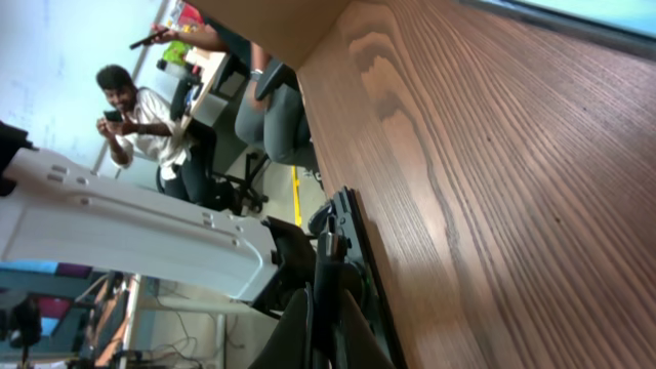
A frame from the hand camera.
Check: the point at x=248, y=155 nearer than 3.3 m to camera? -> yes
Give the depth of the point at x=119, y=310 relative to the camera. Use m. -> 1.33
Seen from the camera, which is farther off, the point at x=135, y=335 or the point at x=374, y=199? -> point at x=135, y=335
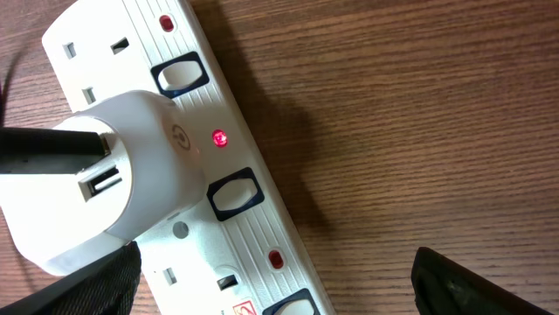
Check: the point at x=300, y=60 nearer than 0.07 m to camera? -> no
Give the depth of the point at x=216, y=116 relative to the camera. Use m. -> 0.12
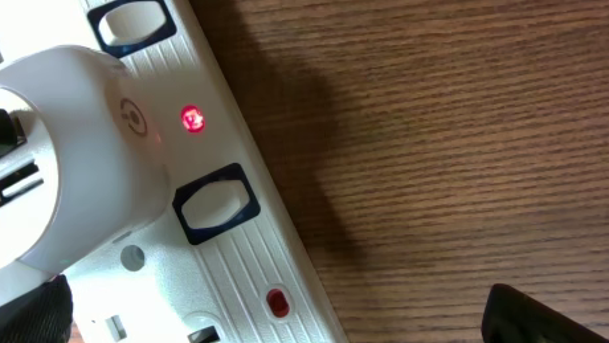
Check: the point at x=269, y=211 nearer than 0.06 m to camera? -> no
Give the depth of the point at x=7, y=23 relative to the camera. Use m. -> 0.11
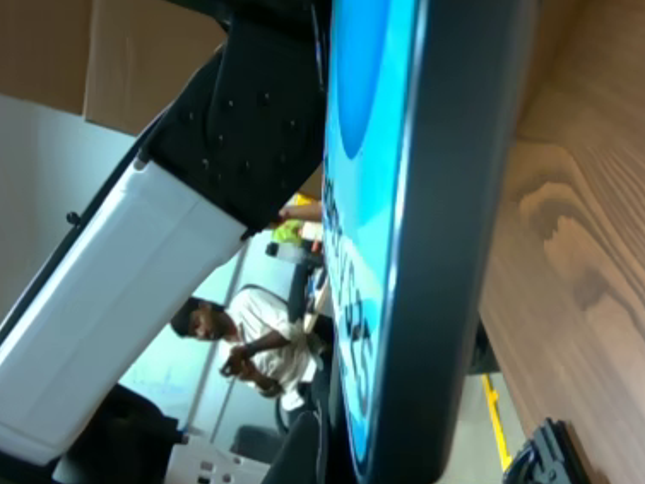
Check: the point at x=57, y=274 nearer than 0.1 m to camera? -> no
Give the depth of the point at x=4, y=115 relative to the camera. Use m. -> 2.79
